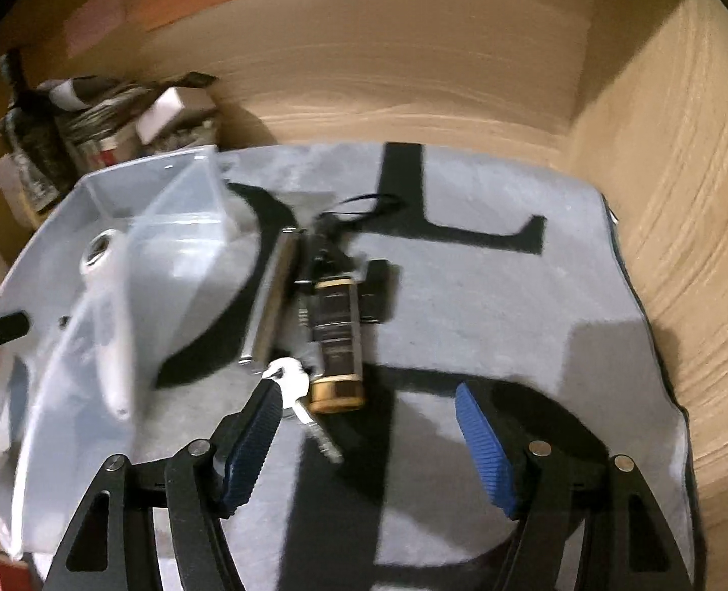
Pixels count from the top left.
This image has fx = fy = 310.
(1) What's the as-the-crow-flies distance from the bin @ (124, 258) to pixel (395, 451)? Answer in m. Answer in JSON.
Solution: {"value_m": 0.215}
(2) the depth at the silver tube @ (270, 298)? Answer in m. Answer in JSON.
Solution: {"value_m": 0.174}
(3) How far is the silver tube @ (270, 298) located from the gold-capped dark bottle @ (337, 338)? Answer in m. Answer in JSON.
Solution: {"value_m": 0.049}
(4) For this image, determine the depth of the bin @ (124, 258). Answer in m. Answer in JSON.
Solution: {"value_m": 0.172}
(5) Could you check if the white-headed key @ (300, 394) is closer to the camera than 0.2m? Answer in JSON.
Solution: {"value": true}
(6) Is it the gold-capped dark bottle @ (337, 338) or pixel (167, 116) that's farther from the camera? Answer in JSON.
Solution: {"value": "pixel (167, 116)"}
